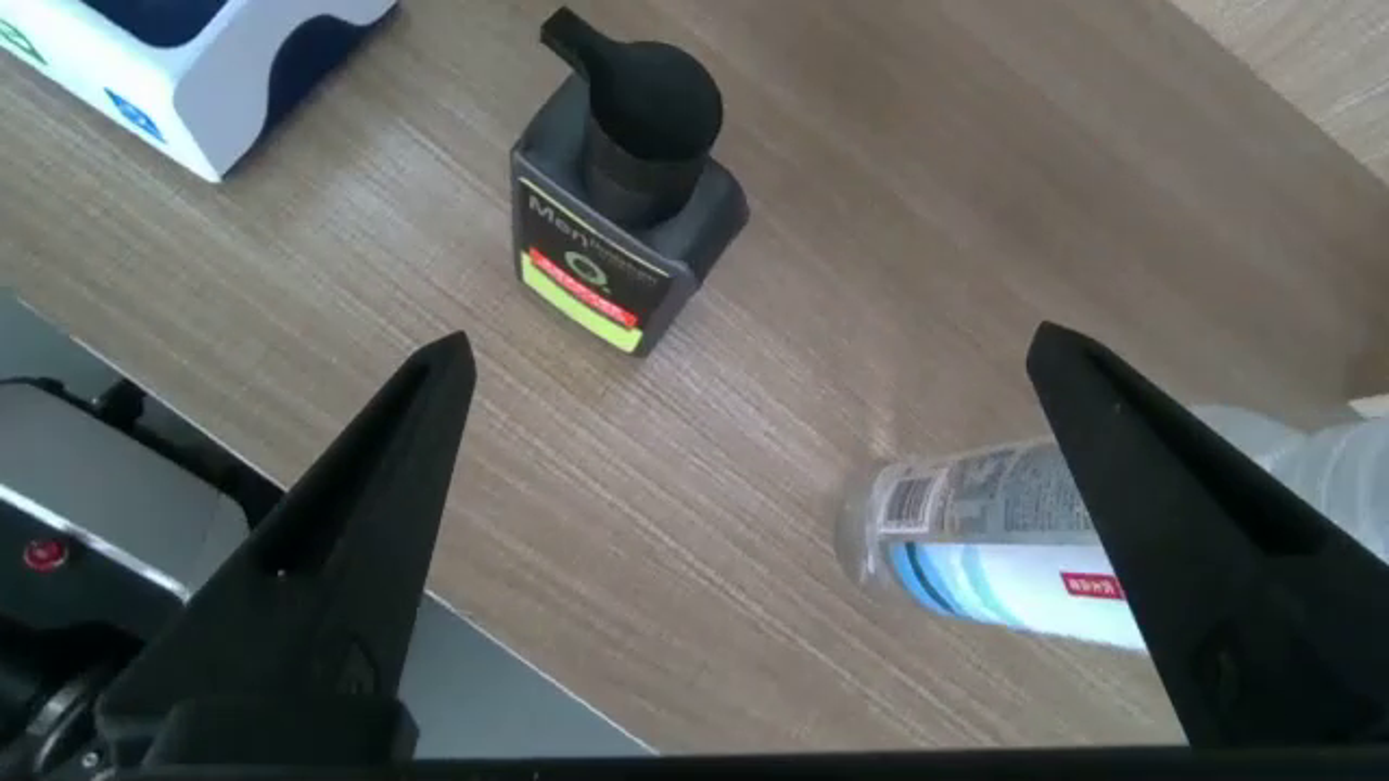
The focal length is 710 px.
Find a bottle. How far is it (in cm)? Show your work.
Position in the image: (630, 207)
Edges: (512, 160), (748, 218)
Span in the image = √((748 - 512)² + (218 - 160)²) = 243 px
Real span ≈ 6.9 cm
Distance = focal length × real span / span in the image = 710 × 6.9 / 243 = 20.2 cm
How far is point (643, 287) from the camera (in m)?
0.216
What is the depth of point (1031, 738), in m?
0.299
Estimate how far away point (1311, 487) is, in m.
0.130
